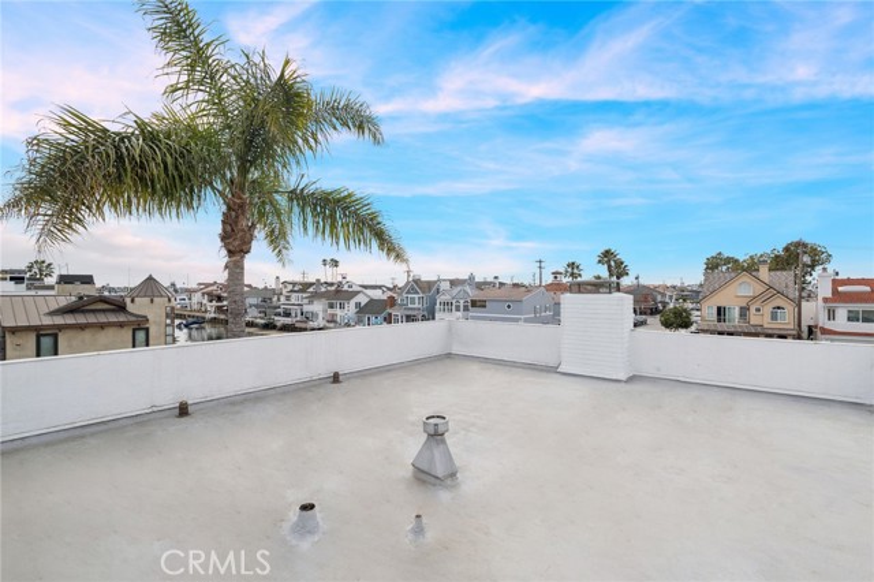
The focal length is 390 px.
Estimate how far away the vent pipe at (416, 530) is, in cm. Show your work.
Endpoints: (416, 513), (416, 543)
Real span ≈ 19.1 cm
Apparent span = 543 − 513 = 30 px
Depth = focal length × real span ÷ apparent span = 390 × 19.1 ÷ 30 = 248.3 cm
